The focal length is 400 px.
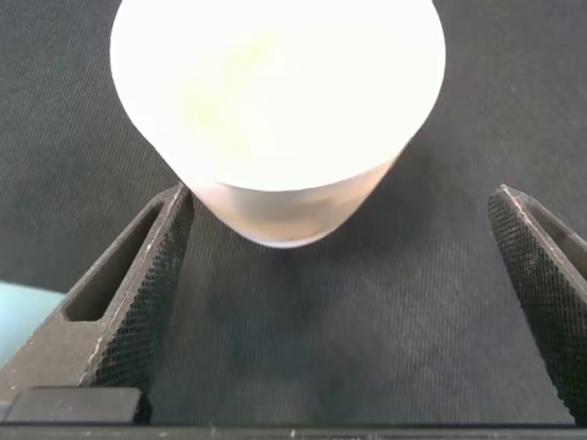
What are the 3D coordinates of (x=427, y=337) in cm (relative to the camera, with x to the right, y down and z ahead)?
(5.5, 4.8, 16.0)

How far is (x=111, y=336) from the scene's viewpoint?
7.5 cm

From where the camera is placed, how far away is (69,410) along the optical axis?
62 millimetres

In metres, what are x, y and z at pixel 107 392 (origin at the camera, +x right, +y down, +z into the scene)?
(-0.030, 0.028, 0.065)

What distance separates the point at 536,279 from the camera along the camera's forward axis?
9.5 centimetres

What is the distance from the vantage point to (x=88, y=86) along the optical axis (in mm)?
194

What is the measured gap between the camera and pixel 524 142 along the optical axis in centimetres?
18.4

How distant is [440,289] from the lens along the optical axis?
166mm

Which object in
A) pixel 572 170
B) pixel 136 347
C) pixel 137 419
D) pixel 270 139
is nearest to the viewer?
pixel 137 419

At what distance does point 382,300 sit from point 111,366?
4.55 inches

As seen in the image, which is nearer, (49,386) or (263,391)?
(49,386)

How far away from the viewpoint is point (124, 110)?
190 millimetres

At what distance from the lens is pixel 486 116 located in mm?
188

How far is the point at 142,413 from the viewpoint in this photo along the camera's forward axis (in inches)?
2.55

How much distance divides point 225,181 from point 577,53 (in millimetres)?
213

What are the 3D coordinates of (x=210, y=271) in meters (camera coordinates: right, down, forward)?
(-0.035, 0.022, 0.170)

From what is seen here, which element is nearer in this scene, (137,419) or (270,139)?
(137,419)

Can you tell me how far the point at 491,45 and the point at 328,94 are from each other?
13.7 centimetres

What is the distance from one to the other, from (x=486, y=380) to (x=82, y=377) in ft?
0.485

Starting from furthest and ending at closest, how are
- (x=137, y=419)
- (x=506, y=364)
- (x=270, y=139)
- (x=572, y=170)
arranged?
(x=572, y=170), (x=506, y=364), (x=270, y=139), (x=137, y=419)

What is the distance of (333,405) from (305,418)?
0.040 ft

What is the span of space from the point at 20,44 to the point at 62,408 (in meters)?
0.208

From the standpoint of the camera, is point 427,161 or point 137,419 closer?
point 137,419
